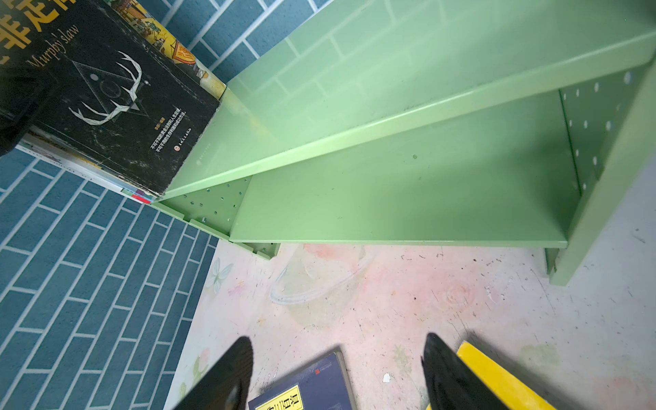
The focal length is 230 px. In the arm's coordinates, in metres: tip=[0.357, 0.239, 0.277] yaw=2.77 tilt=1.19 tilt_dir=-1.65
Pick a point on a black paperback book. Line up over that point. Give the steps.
Black paperback book: pixel (128, 110)
Spot straight below the gripper: (461, 374)
Offset right in the picture: about -0.229 m
Offset up in the picture: about 0.246 m
Picture right, in the arm's axes = (cos(yaw), sin(yaw)) = (cos(2.77), sin(2.77)) = (-0.932, 0.363)
Picture up, in the arm's axes = (-sin(yaw), cos(yaw)) = (-0.363, -0.932)
Move = offset right * picture right + offset up * picture up = -0.229 * (-0.932, 0.363) + 0.246 * (-0.363, -0.932) = (0.124, -0.312) m
Target = tip + move = (0.357, 0.239) + (0.124, -0.312) = (0.481, -0.073) m
Distance to move = sqrt(0.124^2 + (-0.312)^2) = 0.336 m
Lined up already (within 0.02 m)? 0.336 >= 0.02, so no
